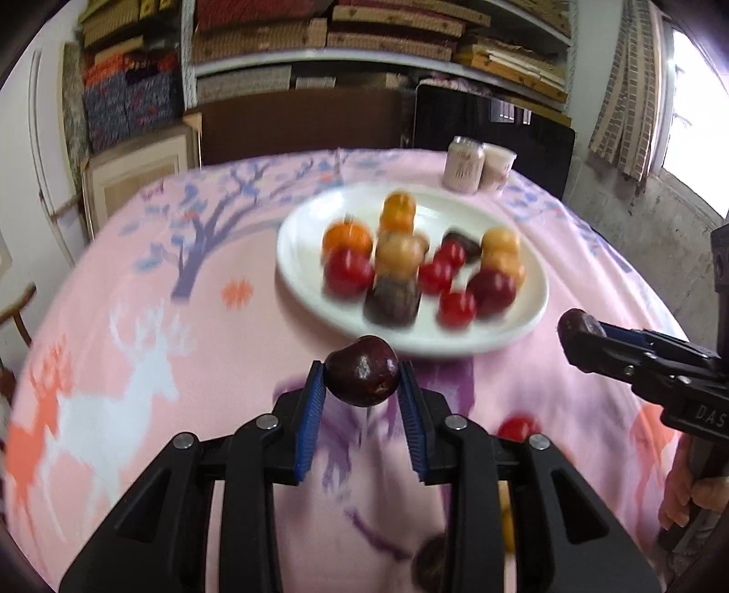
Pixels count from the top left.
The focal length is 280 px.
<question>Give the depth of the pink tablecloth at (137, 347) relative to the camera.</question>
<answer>7.0 inches, roughly.</answer>
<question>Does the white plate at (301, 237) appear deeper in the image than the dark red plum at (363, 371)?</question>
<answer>Yes.</answer>
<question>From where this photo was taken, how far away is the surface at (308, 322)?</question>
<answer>8.5 inches or so.</answer>
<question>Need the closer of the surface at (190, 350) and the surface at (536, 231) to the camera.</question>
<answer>the surface at (190, 350)</answer>
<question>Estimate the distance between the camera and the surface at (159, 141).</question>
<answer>Looks like 30.1 inches.</answer>
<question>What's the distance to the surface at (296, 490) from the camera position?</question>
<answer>Maybe 5.0 inches.</answer>
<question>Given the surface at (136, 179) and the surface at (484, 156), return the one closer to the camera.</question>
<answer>The surface at (484, 156), I think.</answer>
